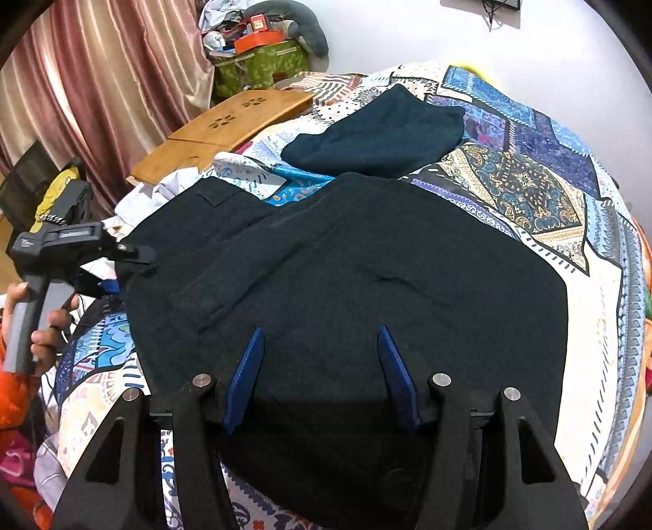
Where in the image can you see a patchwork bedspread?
(530, 192)

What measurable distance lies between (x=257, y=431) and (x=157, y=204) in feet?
1.510

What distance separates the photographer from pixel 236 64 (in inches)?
41.06

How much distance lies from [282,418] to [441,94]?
2.106ft

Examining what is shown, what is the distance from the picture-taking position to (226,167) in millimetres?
350

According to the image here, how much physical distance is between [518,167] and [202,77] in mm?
1717

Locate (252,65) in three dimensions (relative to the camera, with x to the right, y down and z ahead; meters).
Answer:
(-0.373, -1.141, 1.027)

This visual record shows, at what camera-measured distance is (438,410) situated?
0.061 metres

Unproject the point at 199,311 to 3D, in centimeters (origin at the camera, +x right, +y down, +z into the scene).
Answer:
(-8.0, 2.8, 15.5)

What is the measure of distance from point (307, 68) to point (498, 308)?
69.98 inches

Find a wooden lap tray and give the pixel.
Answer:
(228, 131)

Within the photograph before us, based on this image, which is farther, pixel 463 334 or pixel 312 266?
pixel 312 266

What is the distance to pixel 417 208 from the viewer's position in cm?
17.8

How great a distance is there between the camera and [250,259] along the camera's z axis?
6.72 inches

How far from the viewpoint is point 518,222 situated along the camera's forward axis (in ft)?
0.709

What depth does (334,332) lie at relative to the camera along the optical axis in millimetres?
132

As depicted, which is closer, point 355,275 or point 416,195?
point 355,275

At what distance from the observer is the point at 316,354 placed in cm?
12.4
